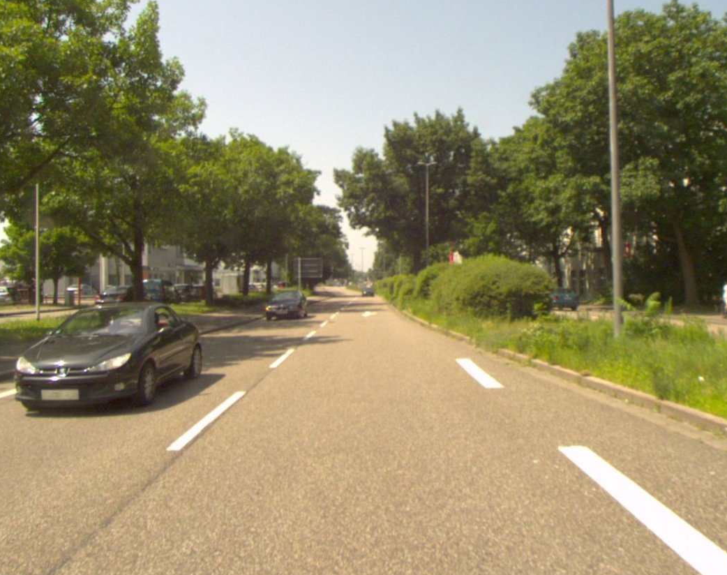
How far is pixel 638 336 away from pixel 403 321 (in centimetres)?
1435

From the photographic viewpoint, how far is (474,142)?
147 ft

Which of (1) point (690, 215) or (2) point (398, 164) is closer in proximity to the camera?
(1) point (690, 215)

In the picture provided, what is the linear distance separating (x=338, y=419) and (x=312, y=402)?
1.26 meters

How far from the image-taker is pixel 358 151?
159ft

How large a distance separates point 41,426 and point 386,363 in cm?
671

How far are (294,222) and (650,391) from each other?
35833 mm

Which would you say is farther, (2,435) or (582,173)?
(582,173)

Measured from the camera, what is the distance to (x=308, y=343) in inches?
693

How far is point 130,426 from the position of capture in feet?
25.6

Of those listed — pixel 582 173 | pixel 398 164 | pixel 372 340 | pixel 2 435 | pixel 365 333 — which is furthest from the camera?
pixel 398 164

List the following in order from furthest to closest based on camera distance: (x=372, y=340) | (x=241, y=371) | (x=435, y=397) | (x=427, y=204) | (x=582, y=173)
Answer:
(x=427, y=204) → (x=582, y=173) → (x=372, y=340) → (x=241, y=371) → (x=435, y=397)

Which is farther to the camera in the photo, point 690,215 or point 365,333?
point 690,215

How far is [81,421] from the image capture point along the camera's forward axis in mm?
8134

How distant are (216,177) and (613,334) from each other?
50.4 ft

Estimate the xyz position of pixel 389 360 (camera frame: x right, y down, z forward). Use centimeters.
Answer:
(57, 155, 1353)

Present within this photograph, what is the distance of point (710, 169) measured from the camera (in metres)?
31.5

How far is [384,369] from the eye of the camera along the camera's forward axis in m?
12.1

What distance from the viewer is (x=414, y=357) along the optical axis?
13502mm

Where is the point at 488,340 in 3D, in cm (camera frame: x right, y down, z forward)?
(279, 117, 1409)

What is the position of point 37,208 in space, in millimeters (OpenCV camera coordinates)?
(-11565, -2785, 22435)

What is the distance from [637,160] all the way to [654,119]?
2.04m

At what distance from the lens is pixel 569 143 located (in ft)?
106
